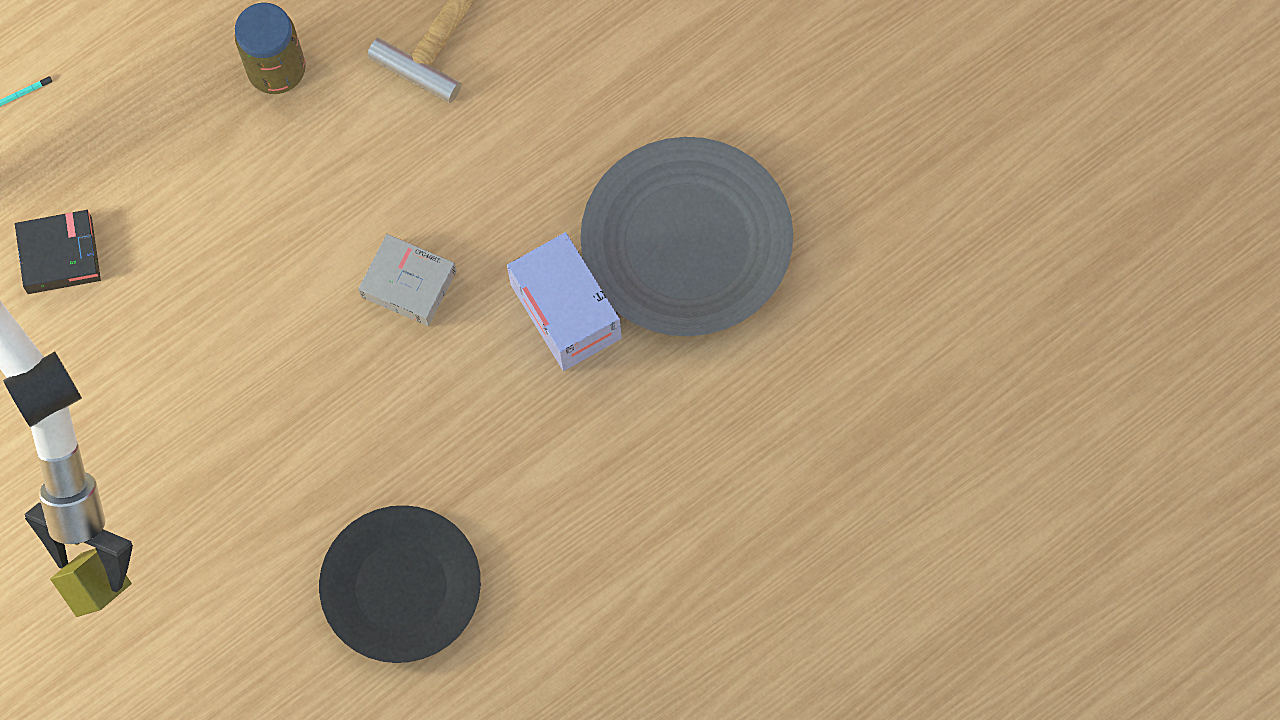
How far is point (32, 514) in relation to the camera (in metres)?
3.243

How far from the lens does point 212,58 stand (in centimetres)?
368.9

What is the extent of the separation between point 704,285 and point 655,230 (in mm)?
85

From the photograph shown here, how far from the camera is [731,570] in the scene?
11.428ft

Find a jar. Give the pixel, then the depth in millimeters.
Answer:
(269,48), 3566 millimeters

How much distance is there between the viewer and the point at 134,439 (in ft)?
11.643

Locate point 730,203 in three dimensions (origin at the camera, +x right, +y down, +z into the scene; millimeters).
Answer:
(102, -176, 3612)

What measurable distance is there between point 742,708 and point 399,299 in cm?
59.1

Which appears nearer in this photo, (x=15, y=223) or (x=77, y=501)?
(x=77, y=501)

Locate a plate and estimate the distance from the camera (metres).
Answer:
(399, 584), 3.485 metres

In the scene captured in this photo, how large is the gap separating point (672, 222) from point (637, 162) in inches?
3.10

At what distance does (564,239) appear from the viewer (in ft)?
11.598

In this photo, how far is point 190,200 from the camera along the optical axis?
3.635 meters

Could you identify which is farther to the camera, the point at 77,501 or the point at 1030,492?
the point at 1030,492

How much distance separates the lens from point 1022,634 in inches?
135.91

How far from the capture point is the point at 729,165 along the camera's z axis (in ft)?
11.856

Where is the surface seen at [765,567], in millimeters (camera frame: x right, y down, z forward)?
(136, 225, 3483)

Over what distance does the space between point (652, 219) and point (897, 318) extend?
29.6 cm
